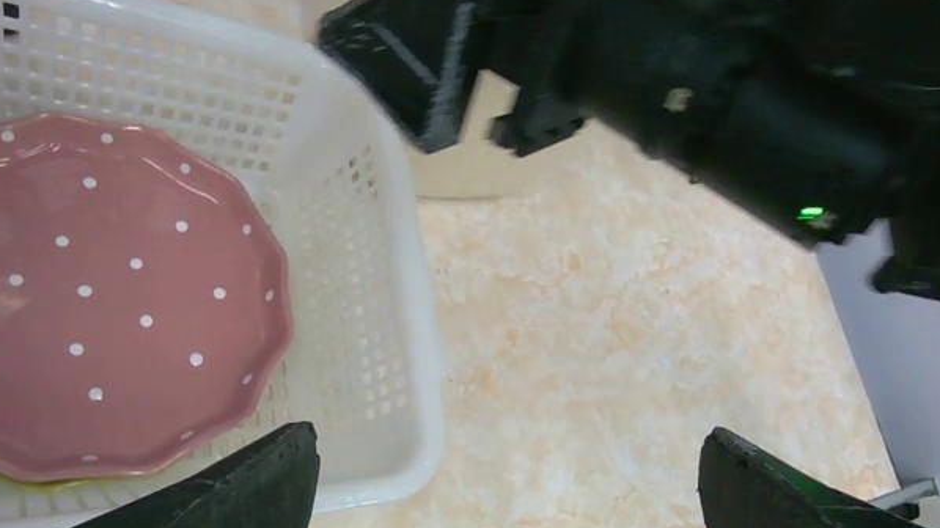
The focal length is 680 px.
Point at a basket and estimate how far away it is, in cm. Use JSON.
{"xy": [71, 46], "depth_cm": 33.7}
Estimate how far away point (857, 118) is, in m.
0.193
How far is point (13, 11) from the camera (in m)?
0.317
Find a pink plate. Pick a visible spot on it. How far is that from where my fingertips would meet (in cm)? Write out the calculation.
Where the fingertips would meet: at (501, 445), depth: about 14.9 cm
Pink plate: at (62, 308), depth: about 33.9 cm
Ahead = object depth - fingertip depth = 33.9 - 14.9 = 19.0 cm
Right of the fingertips: about -22.2 cm
Down from the fingertips: about -4.4 cm
Distance = sqrt(ahead^2 + right^2 + down^2) = sqrt(19.0^2 + (-22.2)^2 + (-4.4)^2) = 29.5 cm
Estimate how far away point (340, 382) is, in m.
0.383
